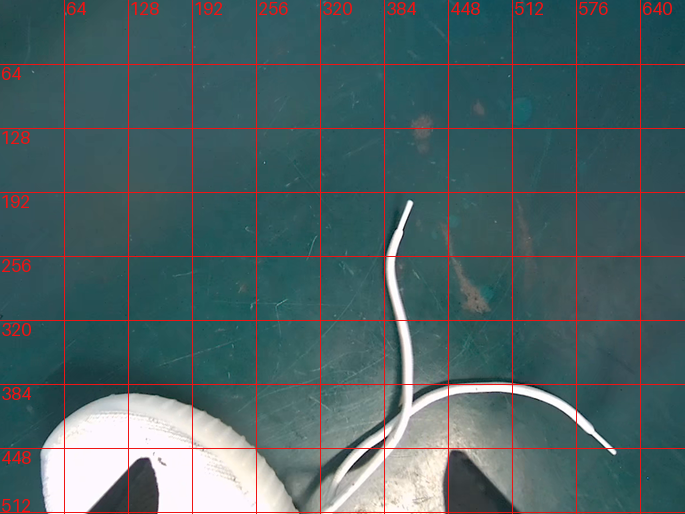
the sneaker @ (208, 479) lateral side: left
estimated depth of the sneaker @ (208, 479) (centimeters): 19.0
